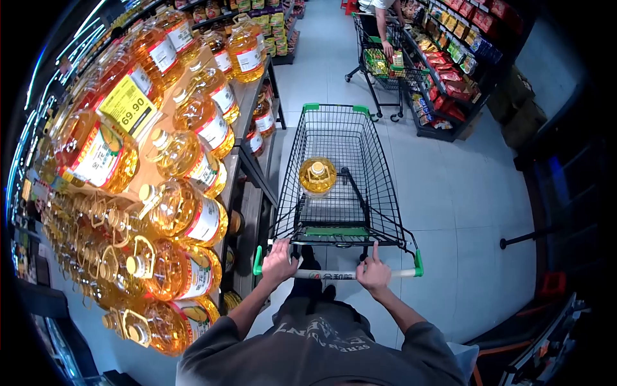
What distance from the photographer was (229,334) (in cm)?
31.2

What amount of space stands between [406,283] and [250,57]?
6.203 ft

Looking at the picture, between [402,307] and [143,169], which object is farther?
[143,169]

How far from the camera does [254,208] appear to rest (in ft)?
3.621

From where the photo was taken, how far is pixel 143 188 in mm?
339

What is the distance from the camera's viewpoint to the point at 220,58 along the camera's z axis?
2.637ft

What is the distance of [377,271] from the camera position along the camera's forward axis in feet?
1.639

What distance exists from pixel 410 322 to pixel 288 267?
36.7 centimetres

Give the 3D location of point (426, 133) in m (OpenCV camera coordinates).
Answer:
(1.227, -0.683, 1.729)

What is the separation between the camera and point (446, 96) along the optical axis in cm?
128.6

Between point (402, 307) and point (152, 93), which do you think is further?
point (152, 93)

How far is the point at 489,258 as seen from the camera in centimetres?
135.7

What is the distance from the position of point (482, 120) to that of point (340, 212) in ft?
6.406

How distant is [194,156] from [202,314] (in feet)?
1.587

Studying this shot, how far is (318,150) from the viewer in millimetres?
1199

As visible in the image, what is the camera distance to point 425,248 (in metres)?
1.442

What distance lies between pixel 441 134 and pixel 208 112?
2.178 meters

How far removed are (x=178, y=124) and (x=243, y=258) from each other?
755mm

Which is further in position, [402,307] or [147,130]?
[147,130]

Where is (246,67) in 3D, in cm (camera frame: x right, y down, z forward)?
(-33.1, -68.6, 83.1)

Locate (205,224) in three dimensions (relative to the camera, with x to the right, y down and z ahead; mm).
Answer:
(-306, 77, 517)
